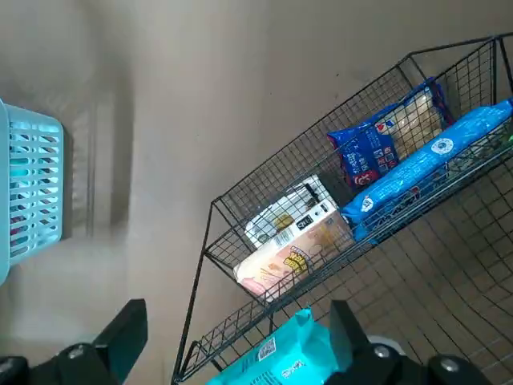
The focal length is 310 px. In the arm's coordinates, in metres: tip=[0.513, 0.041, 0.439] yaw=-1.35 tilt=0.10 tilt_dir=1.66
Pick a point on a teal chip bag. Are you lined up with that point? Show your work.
Teal chip bag: pixel (296, 354)
Where the gripper would land: (275, 201)
Offset right in the image ≈ 0.030 m
Offset up in the image ≈ -0.060 m
Image right, in the arm's axes = (cos(yaw), sin(yaw)) = (cos(-1.35), sin(-1.35)) = (0.219, -0.976)
Image up, in the arm's axes = (-sin(yaw), cos(yaw)) = (0.976, 0.219)
Move = offset right × image right + offset up × image up = 0.030 × (0.219, -0.976) + (-0.060) × (0.976, 0.219) = (-0.052, -0.042) m
Goal = tip + move = (0.513, 0.041) + (-0.052, -0.042) = (0.461, -0.001) m
Length of the move = √((-0.052)² + (-0.042)²) = 0.067 m
Lined up (within 0.02 m)? 0.067 ≥ 0.02, so no
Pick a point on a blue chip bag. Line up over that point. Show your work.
Blue chip bag: pixel (482, 120)
Where the gripper would land: (275, 201)
Offset right in the image ≈ 0.241 m
Offset up in the image ≈ 0.115 m
Image right, in the arm's axes = (cos(yaw), sin(yaw)) = (cos(-1.35), sin(-1.35)) = (0.219, -0.976)
Image up, in the arm's axes = (-sin(yaw), cos(yaw)) = (0.976, 0.219)
Move = offset right × image right + offset up × image up = 0.241 × (0.219, -0.976) + 0.115 × (0.976, 0.219) = (0.165, -0.210) m
Goal = tip + move = (0.513, 0.041) + (0.165, -0.210) = (0.678, -0.169) m
Length of the move = √(0.165² + (-0.210)²) = 0.267 m
Lined up already (within 0.02 m)? 0.267 ≥ 0.02, so no
